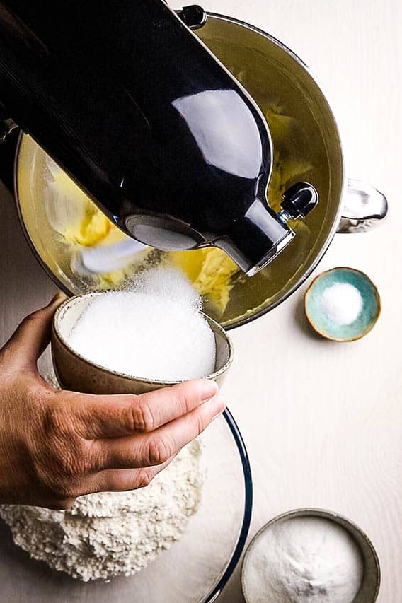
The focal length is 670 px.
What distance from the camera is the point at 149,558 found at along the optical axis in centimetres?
77

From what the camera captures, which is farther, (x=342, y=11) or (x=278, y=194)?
(x=342, y=11)

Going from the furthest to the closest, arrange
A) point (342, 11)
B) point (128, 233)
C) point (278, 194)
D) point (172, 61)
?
point (342, 11)
point (278, 194)
point (128, 233)
point (172, 61)

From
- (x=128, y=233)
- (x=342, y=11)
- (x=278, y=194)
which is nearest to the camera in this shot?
(x=128, y=233)

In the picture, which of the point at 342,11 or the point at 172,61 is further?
the point at 342,11

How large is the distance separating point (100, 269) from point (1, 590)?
1.27ft

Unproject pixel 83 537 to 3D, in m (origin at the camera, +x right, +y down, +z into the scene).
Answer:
(-0.13, 0.26, 0.73)

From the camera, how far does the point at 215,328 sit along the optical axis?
0.60m

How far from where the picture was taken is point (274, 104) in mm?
688

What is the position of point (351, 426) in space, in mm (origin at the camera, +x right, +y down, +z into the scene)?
(196, 164, 869)

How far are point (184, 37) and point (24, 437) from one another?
349mm

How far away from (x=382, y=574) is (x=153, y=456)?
49 cm

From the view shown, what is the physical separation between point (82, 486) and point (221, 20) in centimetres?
45

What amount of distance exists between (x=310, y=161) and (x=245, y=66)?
0.39 ft

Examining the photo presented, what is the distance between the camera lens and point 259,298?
2.32 feet

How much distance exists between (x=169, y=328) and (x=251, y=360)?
0.94 feet

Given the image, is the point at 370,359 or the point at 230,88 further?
the point at 370,359

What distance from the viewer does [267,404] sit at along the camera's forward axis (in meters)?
0.86

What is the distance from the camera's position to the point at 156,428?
0.52 metres

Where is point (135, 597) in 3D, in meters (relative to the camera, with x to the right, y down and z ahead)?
(-0.08, 0.35, 0.78)

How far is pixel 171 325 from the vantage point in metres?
0.59

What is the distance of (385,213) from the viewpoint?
0.71 meters

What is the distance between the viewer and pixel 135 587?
0.78 metres
